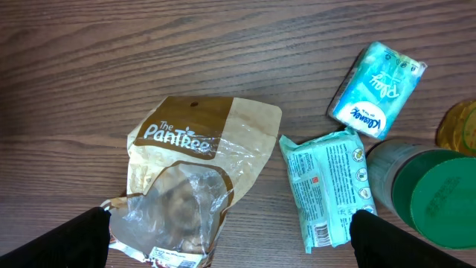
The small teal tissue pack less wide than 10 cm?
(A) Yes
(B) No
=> A
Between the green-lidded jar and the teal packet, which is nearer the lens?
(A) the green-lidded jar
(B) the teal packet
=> A
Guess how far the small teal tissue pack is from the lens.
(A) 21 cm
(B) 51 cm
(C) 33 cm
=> A
